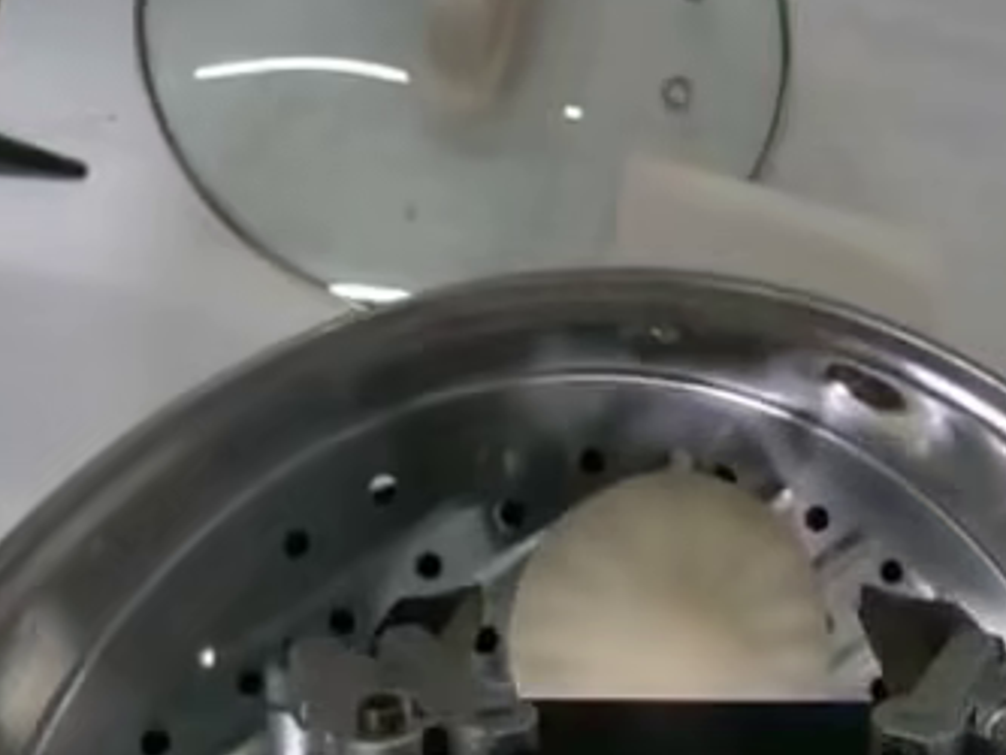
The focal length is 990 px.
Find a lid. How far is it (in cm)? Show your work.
Position in the image: (397, 191)
Edge pixels: (143, 55), (783, 55)
Size in pixels = 783 - 143 = 640 px
Actual size ≈ 27.6 cm
Distance from the camera = focal length * actual size / size in pixels = 990 * 27.6 / 640 = 42.7 cm
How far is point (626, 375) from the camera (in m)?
0.268
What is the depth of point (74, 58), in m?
0.410
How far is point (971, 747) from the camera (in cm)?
14.7
